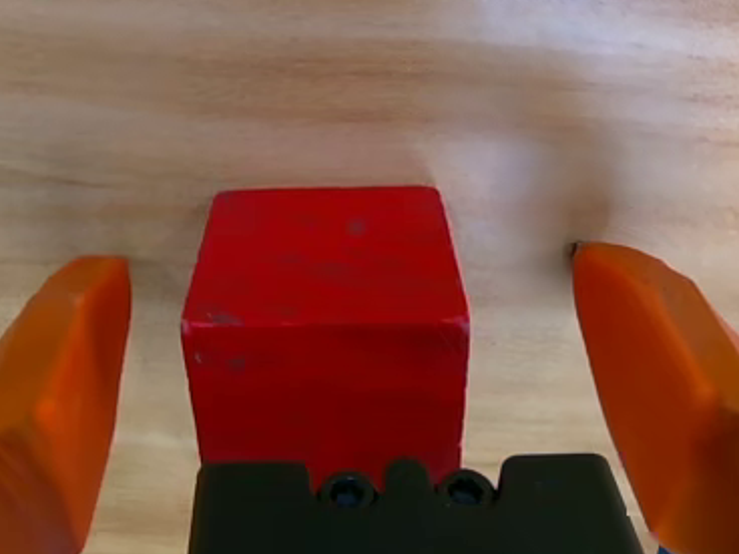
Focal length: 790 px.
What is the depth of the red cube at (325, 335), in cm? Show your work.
True size ≈ 3.9 cm
Edge pixels: (181, 335), (468, 335)
Apparent size = 468 − 181 = 287 px
Depth = focal length × true size ÷ apparent size = 790 × 3.9 ÷ 287 = 10.7 cm
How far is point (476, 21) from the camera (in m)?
0.126
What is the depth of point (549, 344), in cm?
15.8
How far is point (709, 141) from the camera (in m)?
0.135
